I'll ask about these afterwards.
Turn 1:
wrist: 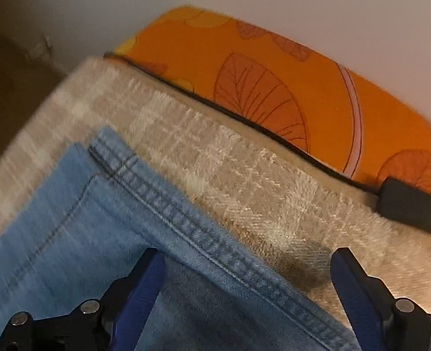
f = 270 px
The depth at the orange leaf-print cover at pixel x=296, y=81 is 0.151 m.
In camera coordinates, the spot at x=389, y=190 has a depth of 0.114 m.
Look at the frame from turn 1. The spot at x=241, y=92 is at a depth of 0.149 m.
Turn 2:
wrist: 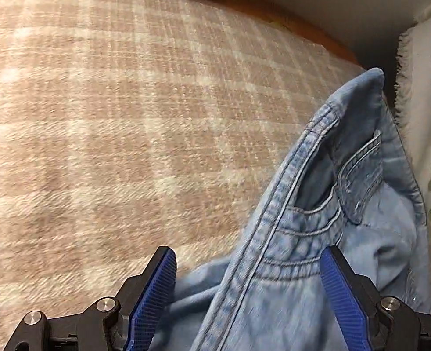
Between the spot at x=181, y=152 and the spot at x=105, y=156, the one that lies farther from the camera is the spot at x=181, y=152.
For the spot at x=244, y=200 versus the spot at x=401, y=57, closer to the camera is the spot at x=244, y=200.
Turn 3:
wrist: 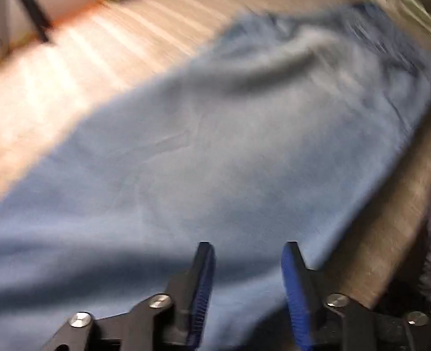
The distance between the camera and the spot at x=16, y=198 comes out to 0.194 m.
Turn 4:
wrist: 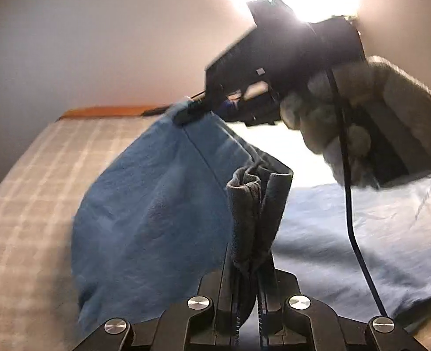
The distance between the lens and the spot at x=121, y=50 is 0.535 m.
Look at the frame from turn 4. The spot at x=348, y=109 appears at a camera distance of 0.140 m.
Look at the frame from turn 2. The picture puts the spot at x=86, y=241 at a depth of 0.161 m.
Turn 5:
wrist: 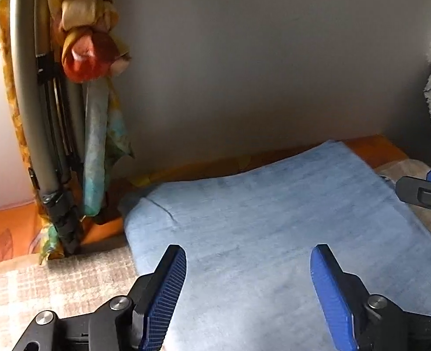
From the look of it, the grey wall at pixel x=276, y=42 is 0.238 m from the camera.
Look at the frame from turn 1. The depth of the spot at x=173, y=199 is 0.119 m.
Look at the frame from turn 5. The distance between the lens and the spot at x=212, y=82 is 0.247 m.
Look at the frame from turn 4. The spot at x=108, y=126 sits 0.522 m from the camera.
